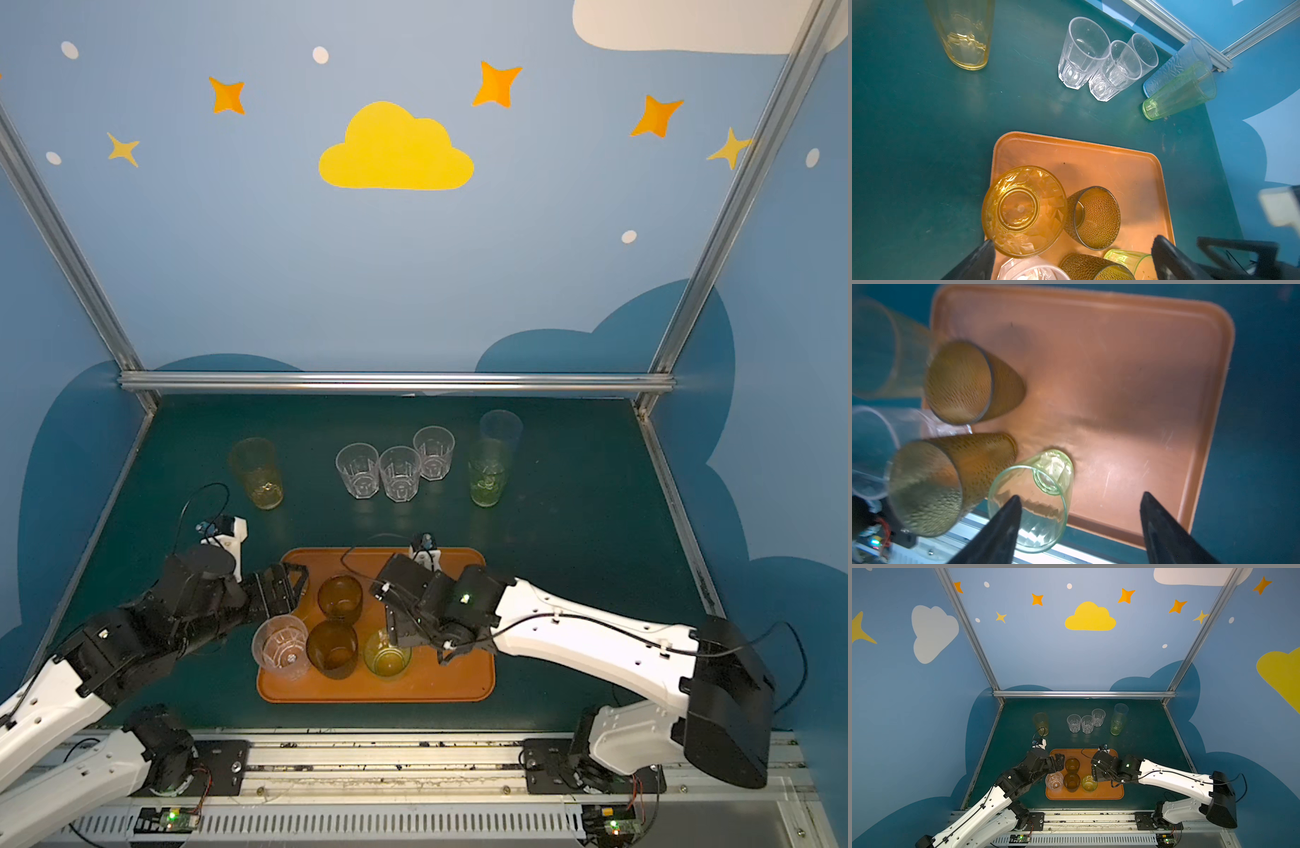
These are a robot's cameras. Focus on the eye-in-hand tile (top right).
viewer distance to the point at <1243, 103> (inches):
23.2
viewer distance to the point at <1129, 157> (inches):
14.2
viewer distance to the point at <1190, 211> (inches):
16.6
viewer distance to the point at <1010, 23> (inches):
12.2
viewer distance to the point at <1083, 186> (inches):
11.4
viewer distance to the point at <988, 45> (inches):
9.3
